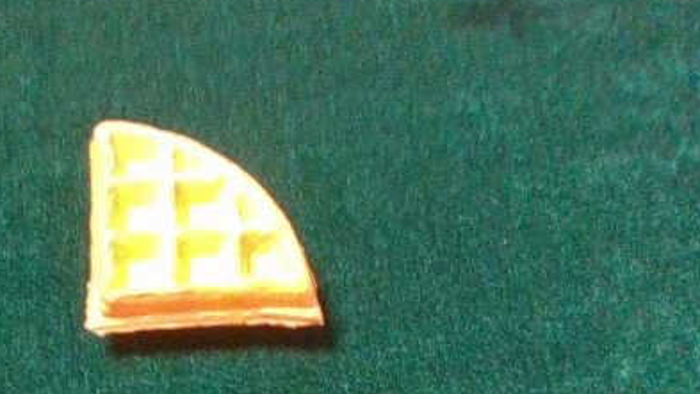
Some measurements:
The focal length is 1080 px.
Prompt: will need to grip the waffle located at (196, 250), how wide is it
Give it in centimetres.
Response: 7.3

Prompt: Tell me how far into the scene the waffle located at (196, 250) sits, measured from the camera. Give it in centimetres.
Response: 39.2

